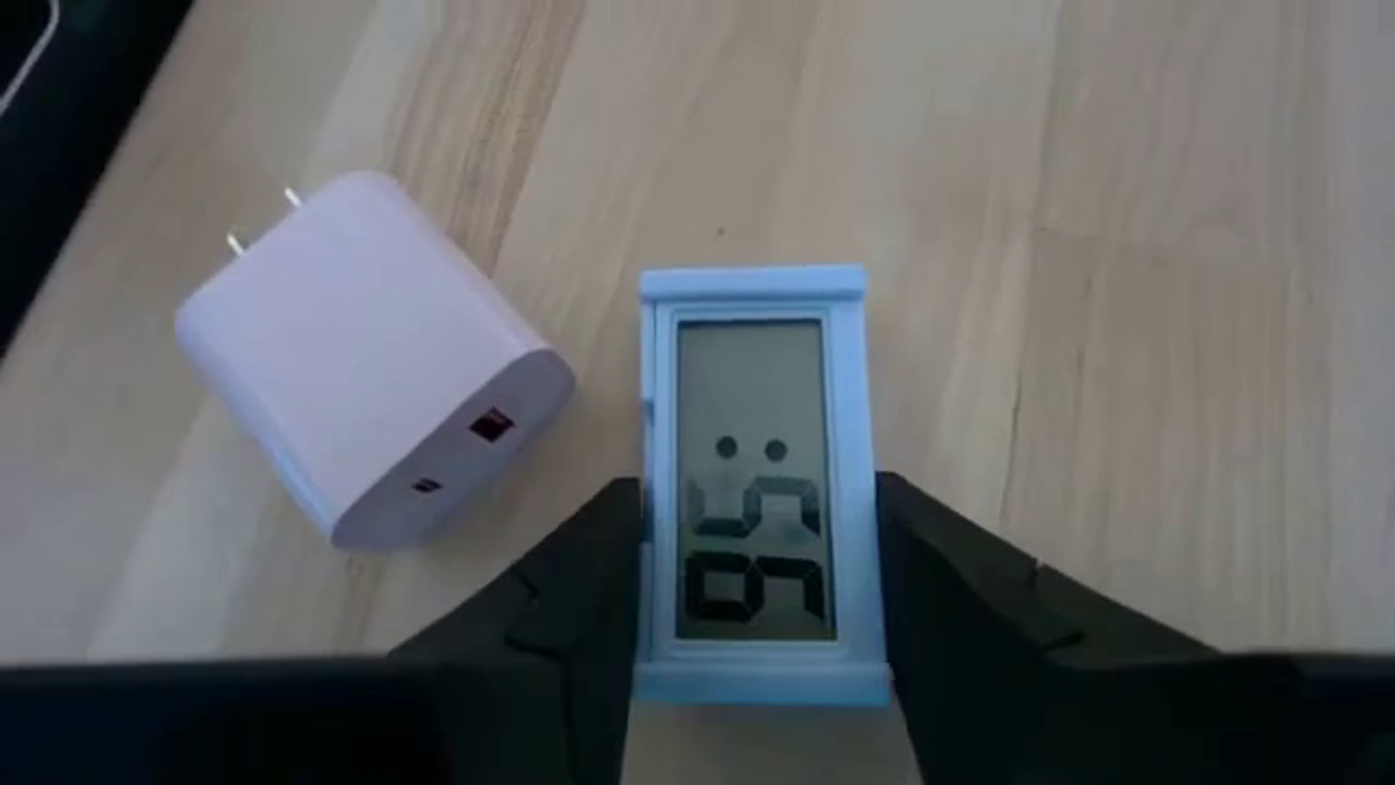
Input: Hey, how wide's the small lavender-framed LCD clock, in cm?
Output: 3.1
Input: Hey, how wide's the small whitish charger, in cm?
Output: 4.8
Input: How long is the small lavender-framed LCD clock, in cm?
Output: 5.9
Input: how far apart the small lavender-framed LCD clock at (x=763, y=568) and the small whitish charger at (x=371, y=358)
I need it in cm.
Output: 6.1
